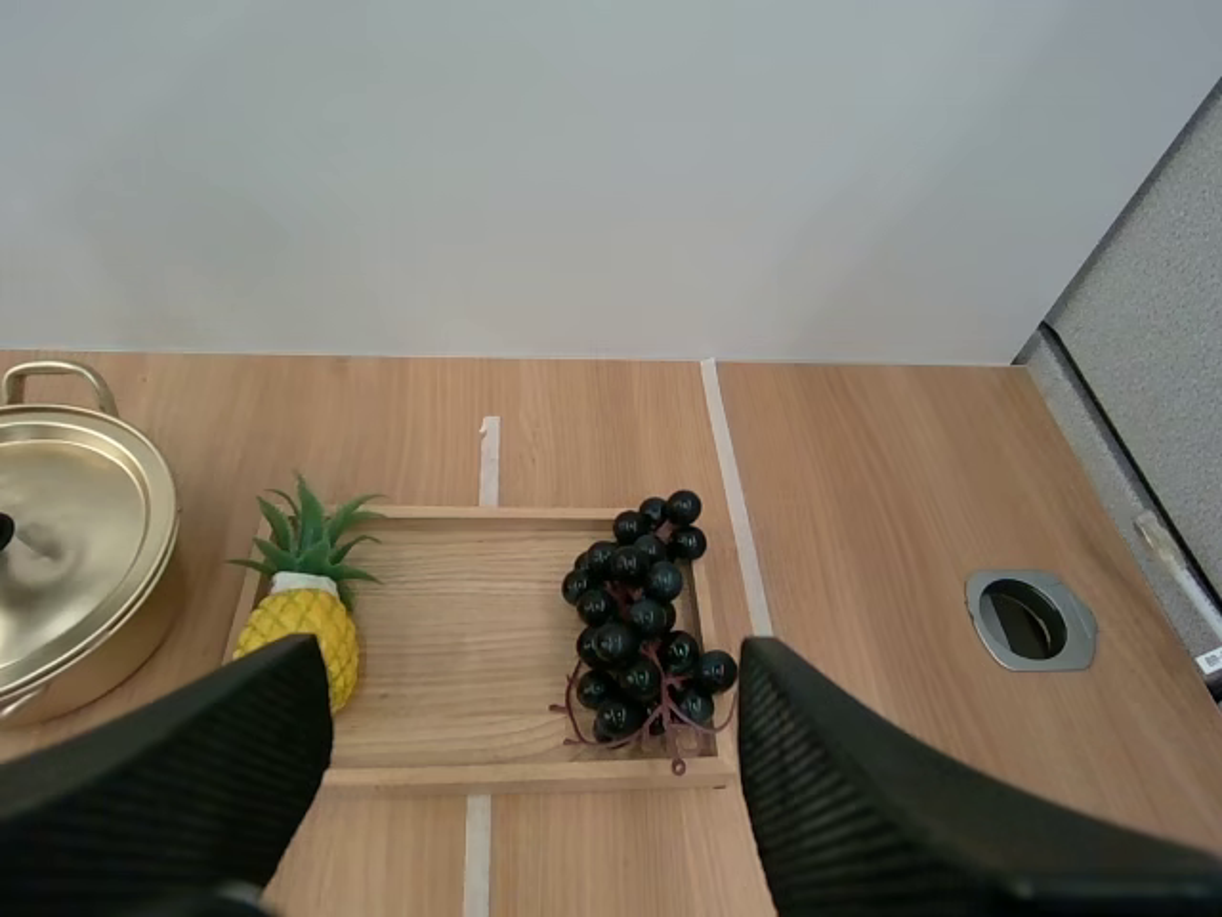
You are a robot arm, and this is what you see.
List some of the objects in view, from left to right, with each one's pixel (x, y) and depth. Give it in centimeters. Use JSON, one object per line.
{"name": "gold metal pot", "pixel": [92, 507], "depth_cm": 36.9}
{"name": "yellow toy pineapple", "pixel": [304, 556], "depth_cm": 37.6}
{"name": "wooden tray", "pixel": [468, 635], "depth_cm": 41.2}
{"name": "black grape bunch", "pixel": [636, 677], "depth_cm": 35.6}

